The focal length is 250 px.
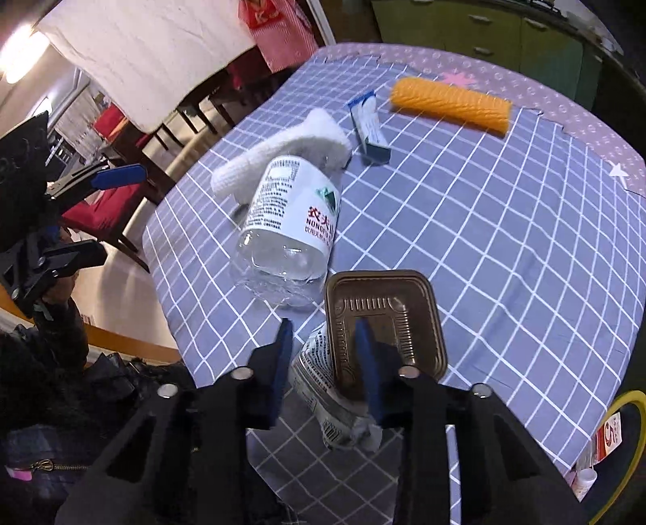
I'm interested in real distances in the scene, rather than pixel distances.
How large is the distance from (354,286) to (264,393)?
0.085 m

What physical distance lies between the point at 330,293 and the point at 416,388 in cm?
7.2

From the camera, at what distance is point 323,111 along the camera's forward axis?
0.801ft

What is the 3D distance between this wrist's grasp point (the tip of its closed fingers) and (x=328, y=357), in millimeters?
15

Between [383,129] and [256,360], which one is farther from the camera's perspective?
[383,129]

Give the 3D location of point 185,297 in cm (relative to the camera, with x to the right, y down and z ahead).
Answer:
(-14.5, 3.3, 23.7)

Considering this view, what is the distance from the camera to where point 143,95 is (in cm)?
57.6

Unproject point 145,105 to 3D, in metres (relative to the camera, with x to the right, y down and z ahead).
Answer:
(-0.649, -0.594, 0.603)

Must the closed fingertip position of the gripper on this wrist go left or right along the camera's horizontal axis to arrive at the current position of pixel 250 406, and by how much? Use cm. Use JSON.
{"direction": "left", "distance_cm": 2.4}

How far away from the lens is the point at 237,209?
260mm

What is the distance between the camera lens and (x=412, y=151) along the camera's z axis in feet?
0.706

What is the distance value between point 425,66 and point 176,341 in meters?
0.496

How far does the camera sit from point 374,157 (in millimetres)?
215

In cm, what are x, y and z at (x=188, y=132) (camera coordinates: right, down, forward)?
(-156.0, -157.0, 231.8)

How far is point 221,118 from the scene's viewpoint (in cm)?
210.4

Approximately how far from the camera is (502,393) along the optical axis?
0.116 meters

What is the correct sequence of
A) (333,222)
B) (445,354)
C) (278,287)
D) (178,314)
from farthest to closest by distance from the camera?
(178,314) > (278,287) > (333,222) > (445,354)

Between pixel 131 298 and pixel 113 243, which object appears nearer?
pixel 113 243

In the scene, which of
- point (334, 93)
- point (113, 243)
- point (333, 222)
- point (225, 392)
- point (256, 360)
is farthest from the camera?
point (113, 243)

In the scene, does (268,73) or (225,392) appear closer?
(225,392)

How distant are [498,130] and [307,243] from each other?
0.244 metres

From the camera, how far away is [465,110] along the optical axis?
0.192m

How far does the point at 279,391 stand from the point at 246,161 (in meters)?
0.171

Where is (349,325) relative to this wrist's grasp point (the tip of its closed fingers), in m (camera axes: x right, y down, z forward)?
(0.015, -0.004, 0.004)

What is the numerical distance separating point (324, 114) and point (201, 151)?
2.222m

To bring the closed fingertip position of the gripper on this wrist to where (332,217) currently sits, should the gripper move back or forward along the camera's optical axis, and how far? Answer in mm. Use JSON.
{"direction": "forward", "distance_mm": 38}

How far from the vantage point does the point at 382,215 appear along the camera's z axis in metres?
0.198
